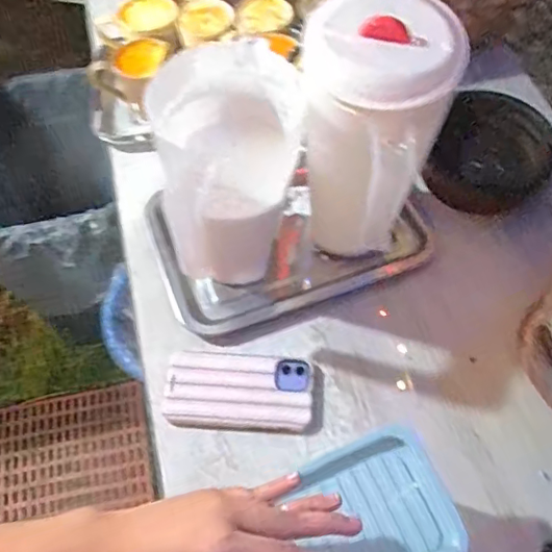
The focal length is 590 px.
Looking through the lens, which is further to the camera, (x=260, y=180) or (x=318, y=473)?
(x=260, y=180)

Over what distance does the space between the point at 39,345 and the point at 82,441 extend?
0.266 m

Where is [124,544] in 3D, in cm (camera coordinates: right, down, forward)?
(-9.5, 16.9, 37.1)

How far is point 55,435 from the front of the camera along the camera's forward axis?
4.401ft

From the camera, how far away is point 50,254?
1.040 metres

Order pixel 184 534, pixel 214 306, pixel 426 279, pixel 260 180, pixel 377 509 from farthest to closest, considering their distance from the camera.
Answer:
pixel 426 279, pixel 214 306, pixel 260 180, pixel 377 509, pixel 184 534

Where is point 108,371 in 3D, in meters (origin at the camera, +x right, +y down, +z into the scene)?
(-0.399, 0.227, 1.403)

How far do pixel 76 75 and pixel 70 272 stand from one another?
1.285 feet

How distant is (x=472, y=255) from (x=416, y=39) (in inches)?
13.12

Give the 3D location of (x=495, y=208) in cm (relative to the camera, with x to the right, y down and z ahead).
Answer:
(26.8, -8.2, 71.8)

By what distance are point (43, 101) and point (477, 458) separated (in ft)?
3.419

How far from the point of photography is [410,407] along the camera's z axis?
1.969 ft

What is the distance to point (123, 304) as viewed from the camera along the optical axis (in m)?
1.028

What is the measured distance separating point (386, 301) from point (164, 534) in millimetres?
459

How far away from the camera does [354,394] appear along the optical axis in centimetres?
61.0

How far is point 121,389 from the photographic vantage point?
1.386 meters

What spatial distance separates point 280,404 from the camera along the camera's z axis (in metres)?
0.592

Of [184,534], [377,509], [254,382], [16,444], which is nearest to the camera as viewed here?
[184,534]

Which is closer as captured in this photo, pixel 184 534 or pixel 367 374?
pixel 184 534

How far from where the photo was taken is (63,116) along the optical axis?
1.188m

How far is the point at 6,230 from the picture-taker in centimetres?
100.7

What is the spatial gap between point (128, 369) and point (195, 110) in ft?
1.803

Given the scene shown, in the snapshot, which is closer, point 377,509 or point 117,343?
point 377,509
